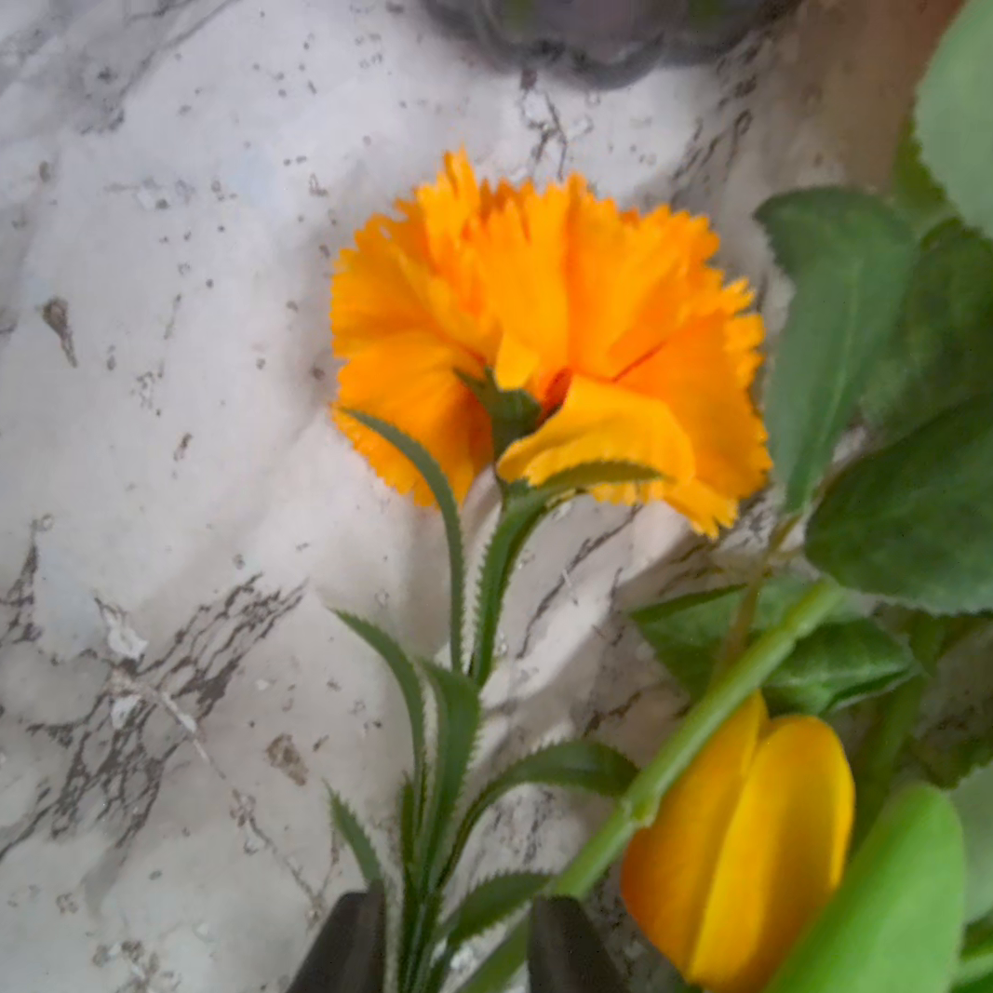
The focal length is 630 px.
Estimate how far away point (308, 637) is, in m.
0.128
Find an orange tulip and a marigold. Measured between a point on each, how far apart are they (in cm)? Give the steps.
Orange tulip: at (732, 870), depth ~ 9.4 cm
Marigold: at (558, 296), depth ~ 8.3 cm
Gap in the image plane ~ 8.1 cm
Depth gap = 9.4 - 8.3 = 1.1 cm
Straight-line distance = sqrt(gap in the image plane**2 + depth gap**2) = sqrt(8.1**2 + 1.1**2) = 8.2 cm
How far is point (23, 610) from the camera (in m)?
0.131
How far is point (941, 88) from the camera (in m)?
0.075
